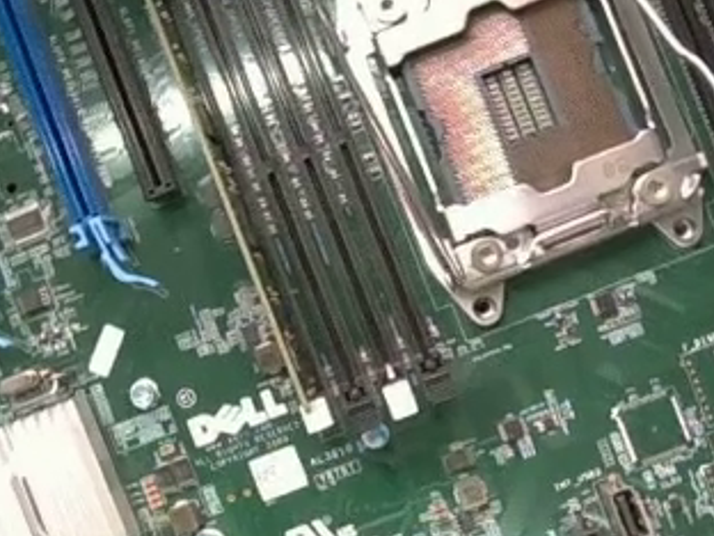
how far apart the spot at pixel (133, 363) and the socket seen at (527, 95)
I need it in millimeters. Leave out the unit. Answer: 127
Camera-to-socket seen at (527, 95) range, in millimeters? Leave out the unit. Answer: 241
How far away from the viewer does the motherboard seen at (527, 358) sit, in millimeters? Leave out the unit. Answer: 239
How far back from the lens is the spot at pixel (133, 363), in millimeters? Leave out the unit. Answer: 243
